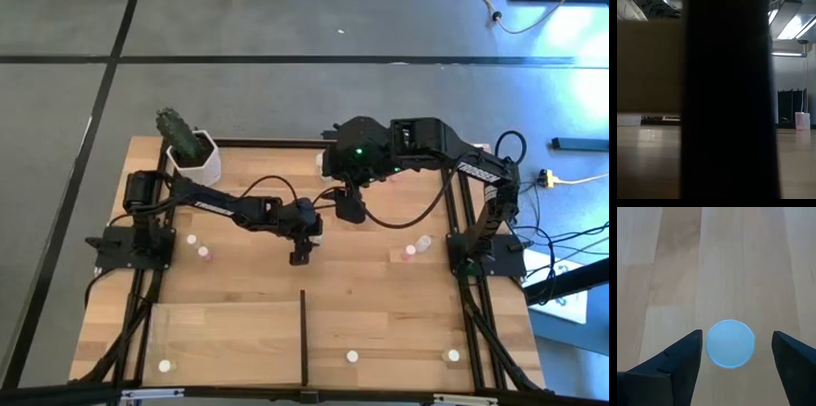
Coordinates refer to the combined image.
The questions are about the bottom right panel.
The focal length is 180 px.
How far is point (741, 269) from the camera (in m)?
0.18
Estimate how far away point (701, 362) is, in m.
0.15
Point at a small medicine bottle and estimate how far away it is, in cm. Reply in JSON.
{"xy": [730, 344], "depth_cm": 9.3}
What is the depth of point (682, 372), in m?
0.07
